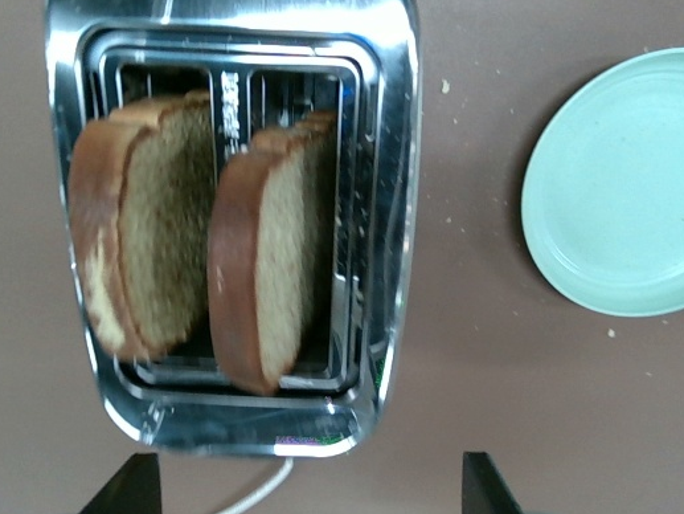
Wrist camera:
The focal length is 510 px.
From where the picture was taken, pixel (77,379) is about 46.1cm away.
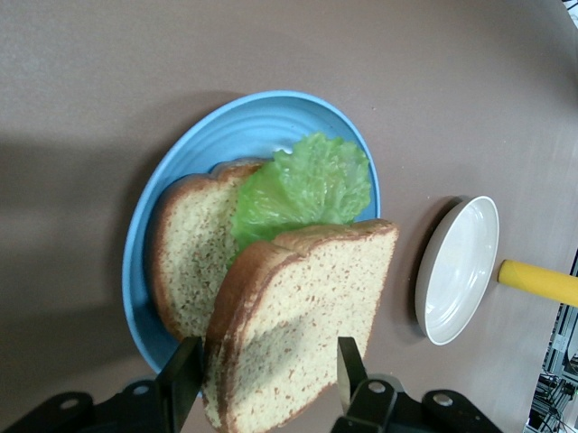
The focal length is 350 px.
From where the picture was taken, pixel (470,240) is about 48.6cm away.
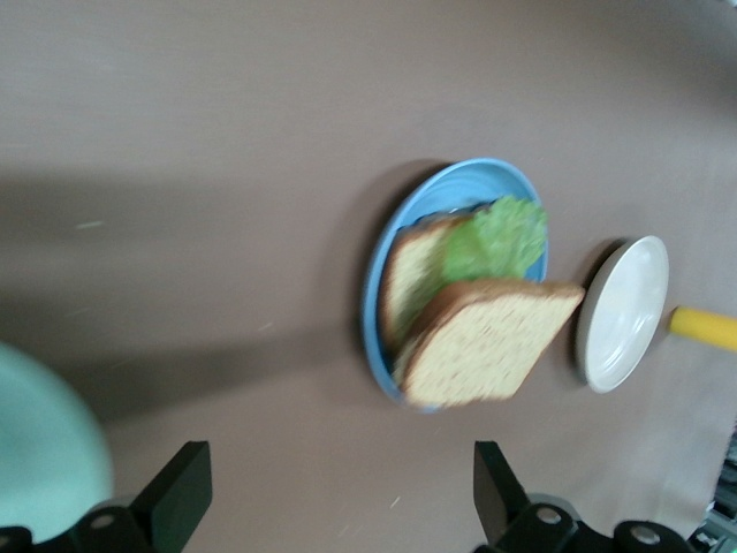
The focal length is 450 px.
From where the picture was taken, pixel (380,152) is about 29.7cm away.
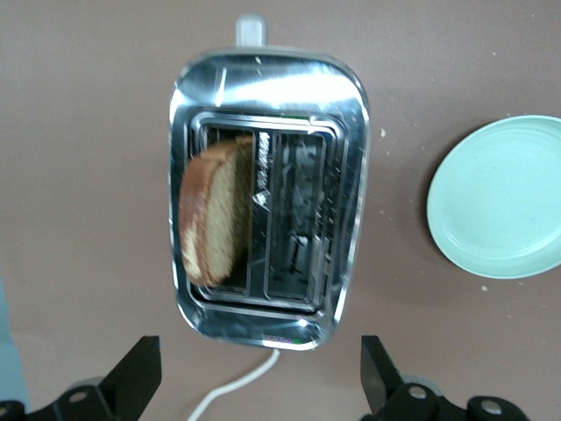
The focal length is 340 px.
From where the picture was taken, pixel (260,232) is about 27.4cm away.
